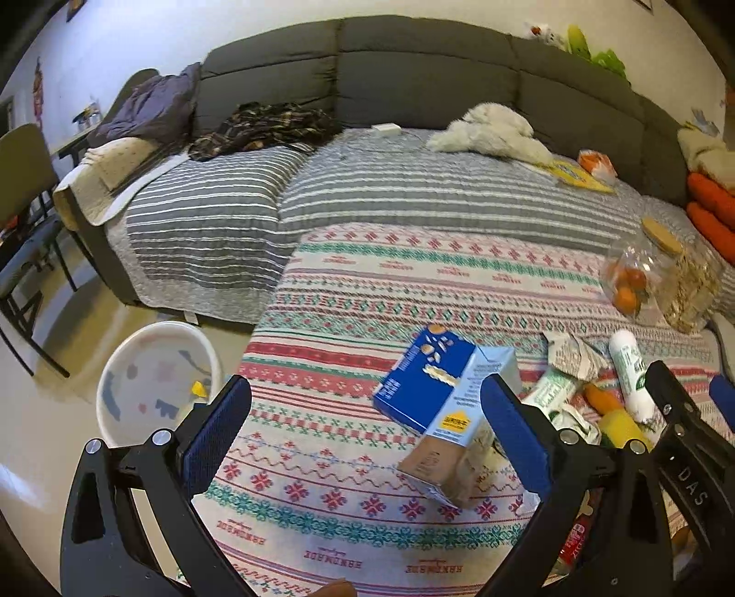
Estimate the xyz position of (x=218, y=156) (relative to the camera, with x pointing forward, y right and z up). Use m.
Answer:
(0.564, -0.368, 0.357)

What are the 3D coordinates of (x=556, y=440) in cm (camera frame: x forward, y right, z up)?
(6.2, 5.5, -4.1)

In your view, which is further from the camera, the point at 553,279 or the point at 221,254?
the point at 221,254

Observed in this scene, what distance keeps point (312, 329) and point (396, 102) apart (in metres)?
0.76

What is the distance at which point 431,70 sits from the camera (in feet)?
2.09

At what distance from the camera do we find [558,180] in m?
0.41

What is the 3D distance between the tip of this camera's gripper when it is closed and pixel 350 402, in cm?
11.2

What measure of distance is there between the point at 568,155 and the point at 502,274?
2.402 ft

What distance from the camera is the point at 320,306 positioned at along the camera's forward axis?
12.00 inches

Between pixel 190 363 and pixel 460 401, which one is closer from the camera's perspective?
pixel 460 401

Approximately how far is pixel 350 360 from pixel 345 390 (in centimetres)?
3.2

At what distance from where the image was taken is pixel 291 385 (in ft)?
0.78

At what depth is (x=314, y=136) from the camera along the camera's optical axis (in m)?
0.64

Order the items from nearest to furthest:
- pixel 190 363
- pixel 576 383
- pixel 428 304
pixel 576 383 → pixel 428 304 → pixel 190 363

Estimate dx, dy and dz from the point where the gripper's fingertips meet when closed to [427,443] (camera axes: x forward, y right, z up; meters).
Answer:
(0.029, 0.038, -0.054)

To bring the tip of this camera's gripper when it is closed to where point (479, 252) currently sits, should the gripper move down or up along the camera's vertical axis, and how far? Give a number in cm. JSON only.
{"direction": "up", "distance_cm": 10.0}

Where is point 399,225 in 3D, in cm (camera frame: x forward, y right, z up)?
(40.9, 4.7, 11.2)

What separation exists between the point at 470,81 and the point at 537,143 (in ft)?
1.12

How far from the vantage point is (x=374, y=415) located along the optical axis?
0.725 feet

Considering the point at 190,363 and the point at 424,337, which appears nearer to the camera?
the point at 424,337

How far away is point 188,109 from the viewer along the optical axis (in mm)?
681

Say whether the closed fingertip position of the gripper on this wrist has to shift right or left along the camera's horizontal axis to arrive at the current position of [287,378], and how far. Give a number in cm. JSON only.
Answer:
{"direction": "left", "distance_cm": 7.2}

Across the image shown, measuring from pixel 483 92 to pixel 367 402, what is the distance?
899 millimetres

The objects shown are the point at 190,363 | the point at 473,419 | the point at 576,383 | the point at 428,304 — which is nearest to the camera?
the point at 473,419

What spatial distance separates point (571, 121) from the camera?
0.61 m

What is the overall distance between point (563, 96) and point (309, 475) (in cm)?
115.0

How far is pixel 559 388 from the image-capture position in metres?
0.19
